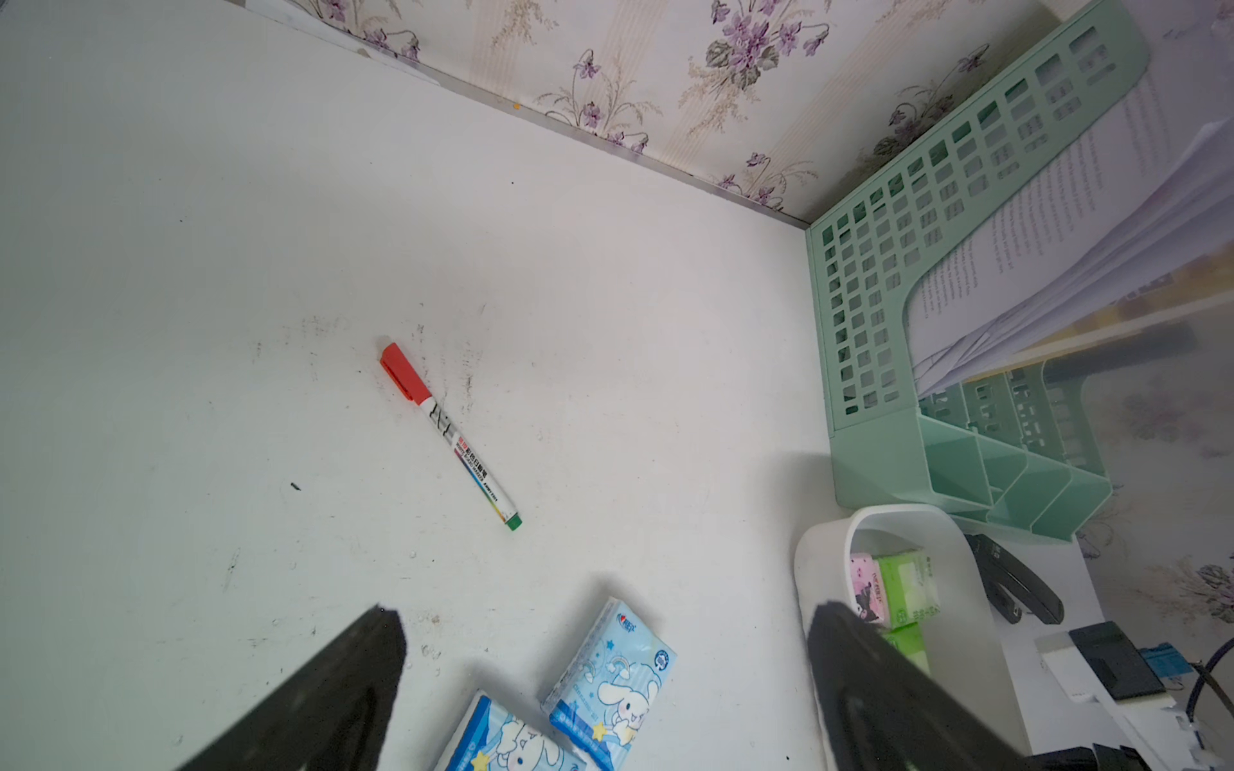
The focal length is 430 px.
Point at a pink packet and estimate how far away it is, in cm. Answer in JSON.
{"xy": [867, 579], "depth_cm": 36.5}
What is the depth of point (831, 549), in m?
0.335
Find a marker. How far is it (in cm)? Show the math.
Pixel: (396, 362)
Edge pixels: (385, 349), (516, 529)
Apparent size = √((516 - 385)² + (529 - 349)²) = 223 px
True size ≈ 14.2 cm
Distance = focal length × true size / apparent size = 430 × 14.2 / 223 = 27.4 cm
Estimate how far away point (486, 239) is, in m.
0.357
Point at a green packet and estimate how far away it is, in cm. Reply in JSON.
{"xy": [906, 571], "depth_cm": 38.0}
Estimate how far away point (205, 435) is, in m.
0.243
